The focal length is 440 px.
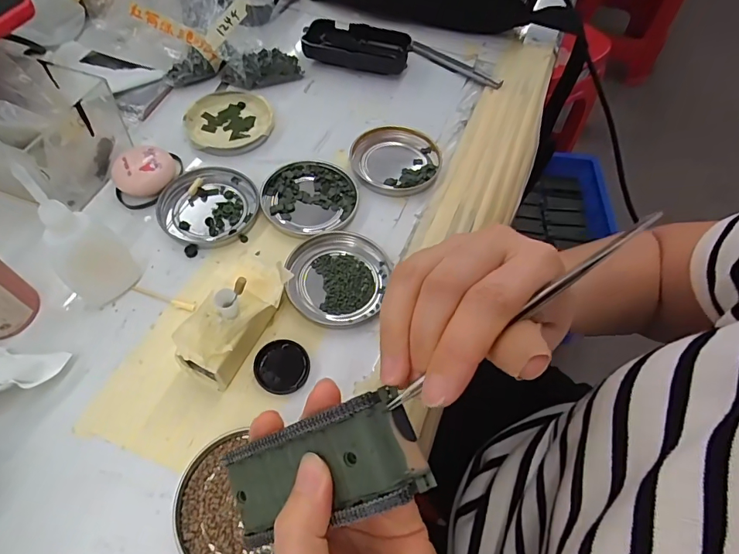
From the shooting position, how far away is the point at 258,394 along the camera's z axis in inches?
11.00

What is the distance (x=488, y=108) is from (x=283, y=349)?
0.310m

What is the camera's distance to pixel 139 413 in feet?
0.868

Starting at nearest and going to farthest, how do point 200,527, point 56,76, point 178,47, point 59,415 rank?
point 200,527 → point 59,415 → point 56,76 → point 178,47

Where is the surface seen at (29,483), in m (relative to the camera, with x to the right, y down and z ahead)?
(-0.197, 0.120, 0.242)

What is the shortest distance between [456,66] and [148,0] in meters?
0.325

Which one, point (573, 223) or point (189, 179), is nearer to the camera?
point (189, 179)

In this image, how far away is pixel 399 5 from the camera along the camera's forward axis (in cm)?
52.3

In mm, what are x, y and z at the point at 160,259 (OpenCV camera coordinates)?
(-160, -13, 325)

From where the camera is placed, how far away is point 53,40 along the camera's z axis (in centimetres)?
43.7

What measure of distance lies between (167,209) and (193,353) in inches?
6.07

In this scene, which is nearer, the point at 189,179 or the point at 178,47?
the point at 189,179

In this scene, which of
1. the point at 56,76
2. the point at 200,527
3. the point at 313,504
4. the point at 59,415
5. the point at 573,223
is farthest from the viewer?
the point at 573,223

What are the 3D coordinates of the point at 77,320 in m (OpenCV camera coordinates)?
(-0.204, 0.031, 0.294)

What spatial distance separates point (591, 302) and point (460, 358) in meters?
0.227

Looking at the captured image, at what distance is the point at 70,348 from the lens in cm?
28.5

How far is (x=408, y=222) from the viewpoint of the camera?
36.6 cm

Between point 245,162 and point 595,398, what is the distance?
1.033 ft

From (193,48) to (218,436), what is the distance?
0.371 m

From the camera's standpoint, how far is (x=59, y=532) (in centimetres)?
23.1

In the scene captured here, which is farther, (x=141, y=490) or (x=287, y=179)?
(x=287, y=179)

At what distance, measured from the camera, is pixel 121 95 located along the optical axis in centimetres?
41.2

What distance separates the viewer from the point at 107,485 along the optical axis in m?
0.244
